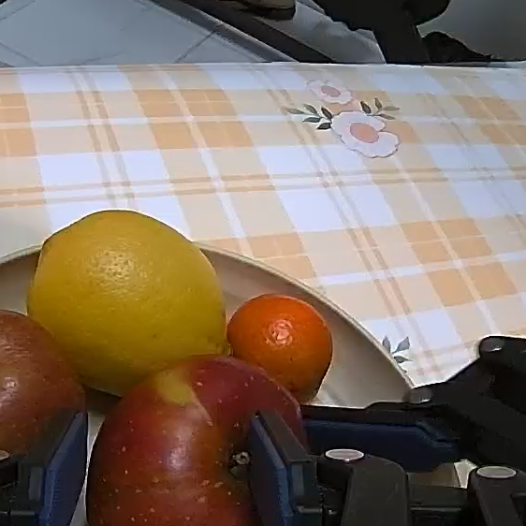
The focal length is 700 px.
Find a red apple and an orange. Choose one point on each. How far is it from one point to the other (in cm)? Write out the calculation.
Red apple: pixel (174, 524), depth ≈ 13.8 cm
Orange: pixel (278, 334), depth ≈ 21.8 cm
Difference across the image ≈ 4.7 cm
Depth difference = 21.8 - 13.8 = 8.0 cm
Total distance = √(difference across the image² + depth difference²) = √(4.7² + 8.0²) = 9.3 cm
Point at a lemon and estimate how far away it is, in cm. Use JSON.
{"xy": [127, 296], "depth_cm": 20.0}
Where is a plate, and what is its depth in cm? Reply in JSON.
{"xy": [361, 376], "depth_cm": 23.8}
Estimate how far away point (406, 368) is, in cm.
26.9
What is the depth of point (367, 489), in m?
0.096
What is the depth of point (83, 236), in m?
0.208
